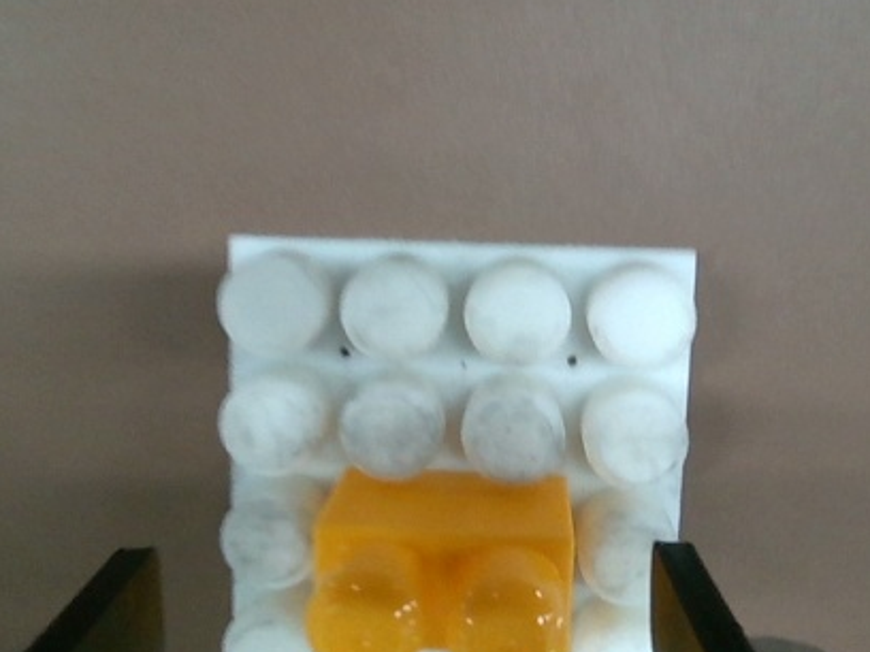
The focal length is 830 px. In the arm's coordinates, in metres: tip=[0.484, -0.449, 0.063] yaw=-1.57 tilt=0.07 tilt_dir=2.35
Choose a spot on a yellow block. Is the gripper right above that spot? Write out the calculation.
Yellow block: at (446, 569)
Going straight down, the gripper lands at: (426, 487)
Offset right in the image ≈ 0.006 m
Offset up in the image ≈ -0.012 m
Image right, in the arm's axes = (cos(yaw), sin(yaw)) = (cos(-1.57), sin(-1.57)) = (0.001, -1.000)
Image up, in the arm's axes = (-sin(yaw), cos(yaw)) = (1.000, 0.001)
Move = offset right · image right + offset up · image up = 0.006 · (0.001, -1.000) + (-0.012) · (1.000, 0.001) = (-0.012, -0.006) m
New position = tip + move = (0.484, -0.449) + (-0.012, -0.006) = (0.472, -0.455) m
Distance to move = √((-0.012)² + (-0.006)²) = 0.013 m
Lined up (within 0.02 m)? 0.013 < 0.02, so yes
